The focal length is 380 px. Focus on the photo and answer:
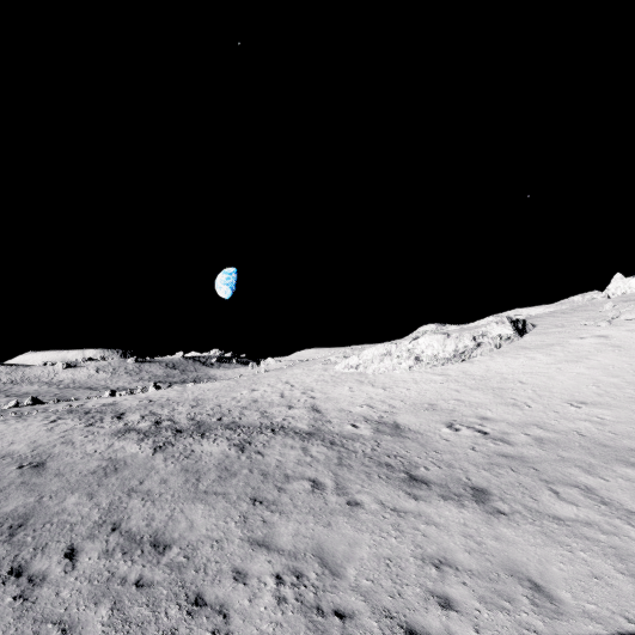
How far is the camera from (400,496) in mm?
11370

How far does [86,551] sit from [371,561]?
6616mm

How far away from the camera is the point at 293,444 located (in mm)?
16358

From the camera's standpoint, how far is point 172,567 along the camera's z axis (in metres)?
7.94

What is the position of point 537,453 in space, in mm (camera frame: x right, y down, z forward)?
(7934, 5036, 14123)

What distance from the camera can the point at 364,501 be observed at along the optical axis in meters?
11.1

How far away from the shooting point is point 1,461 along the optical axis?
1469 centimetres

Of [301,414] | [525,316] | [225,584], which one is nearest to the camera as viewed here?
[225,584]

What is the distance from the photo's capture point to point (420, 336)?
99.4 ft

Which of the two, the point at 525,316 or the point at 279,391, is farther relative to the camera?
the point at 525,316

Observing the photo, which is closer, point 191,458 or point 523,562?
point 523,562

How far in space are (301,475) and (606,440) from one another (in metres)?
11.4

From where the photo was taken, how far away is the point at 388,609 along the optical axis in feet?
22.9

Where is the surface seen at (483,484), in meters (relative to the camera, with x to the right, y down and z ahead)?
(5.18, 5.33, 12.05)

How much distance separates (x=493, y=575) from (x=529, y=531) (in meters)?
2.24

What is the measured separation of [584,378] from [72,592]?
2379 cm

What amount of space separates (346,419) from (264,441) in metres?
5.08

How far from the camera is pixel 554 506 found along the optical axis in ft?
35.0

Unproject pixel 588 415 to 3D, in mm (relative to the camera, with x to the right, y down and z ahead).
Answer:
(11602, 4327, 16962)

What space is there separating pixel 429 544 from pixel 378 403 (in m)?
13.8

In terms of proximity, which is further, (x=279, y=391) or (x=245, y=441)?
(x=279, y=391)

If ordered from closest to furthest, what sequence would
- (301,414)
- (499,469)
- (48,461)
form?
(499,469) → (48,461) → (301,414)

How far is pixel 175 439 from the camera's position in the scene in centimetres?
1768
